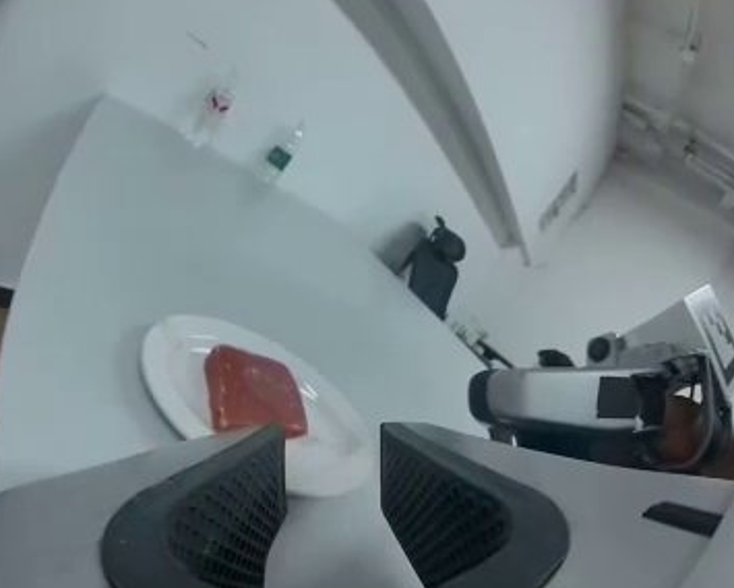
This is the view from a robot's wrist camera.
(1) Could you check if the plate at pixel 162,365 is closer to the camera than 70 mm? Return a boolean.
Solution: False
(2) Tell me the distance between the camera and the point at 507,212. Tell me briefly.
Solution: Close to 2096 mm.
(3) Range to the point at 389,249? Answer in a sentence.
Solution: It's about 1659 mm away.
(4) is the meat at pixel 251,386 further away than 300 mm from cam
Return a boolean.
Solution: False
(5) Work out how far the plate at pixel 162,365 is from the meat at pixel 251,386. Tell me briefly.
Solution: Around 54 mm, point to point.
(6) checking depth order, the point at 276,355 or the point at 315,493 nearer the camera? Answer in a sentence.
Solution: That would be the point at 315,493.
